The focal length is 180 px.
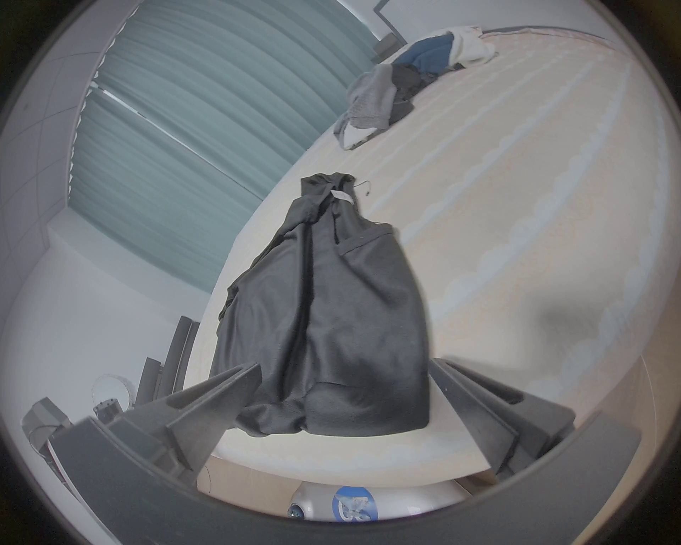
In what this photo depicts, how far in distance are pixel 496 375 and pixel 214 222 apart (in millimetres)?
2132

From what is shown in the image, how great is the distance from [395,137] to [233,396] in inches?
15.01

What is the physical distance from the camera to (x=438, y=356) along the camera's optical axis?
3.80 inches

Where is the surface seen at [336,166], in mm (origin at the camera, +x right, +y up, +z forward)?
(-7, 252, 399)

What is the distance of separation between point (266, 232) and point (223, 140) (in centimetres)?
130.8

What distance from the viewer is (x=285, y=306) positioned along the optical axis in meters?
0.24

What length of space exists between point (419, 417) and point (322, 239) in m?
0.23

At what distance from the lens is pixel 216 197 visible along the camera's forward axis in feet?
4.76

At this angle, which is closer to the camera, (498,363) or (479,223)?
(498,363)

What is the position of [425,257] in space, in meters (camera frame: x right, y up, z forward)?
(0.067, 0.012, 0.135)

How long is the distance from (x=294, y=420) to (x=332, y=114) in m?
1.73

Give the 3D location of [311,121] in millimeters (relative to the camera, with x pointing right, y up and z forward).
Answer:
(-220, 1193, 1197)

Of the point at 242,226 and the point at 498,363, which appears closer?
the point at 498,363

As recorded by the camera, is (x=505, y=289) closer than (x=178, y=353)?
Yes

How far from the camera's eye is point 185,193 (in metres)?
1.34

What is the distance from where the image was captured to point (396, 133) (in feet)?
0.91

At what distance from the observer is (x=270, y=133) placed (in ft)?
3.93

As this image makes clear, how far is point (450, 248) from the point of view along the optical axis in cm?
12.2

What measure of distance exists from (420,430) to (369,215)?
207 millimetres

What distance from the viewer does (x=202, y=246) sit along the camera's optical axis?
5.782ft

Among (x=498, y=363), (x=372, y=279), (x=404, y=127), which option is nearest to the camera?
(x=498, y=363)

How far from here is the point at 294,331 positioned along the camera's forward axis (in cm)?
17.9

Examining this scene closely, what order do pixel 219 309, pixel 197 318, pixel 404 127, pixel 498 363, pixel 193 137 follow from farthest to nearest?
pixel 197 318, pixel 193 137, pixel 219 309, pixel 404 127, pixel 498 363
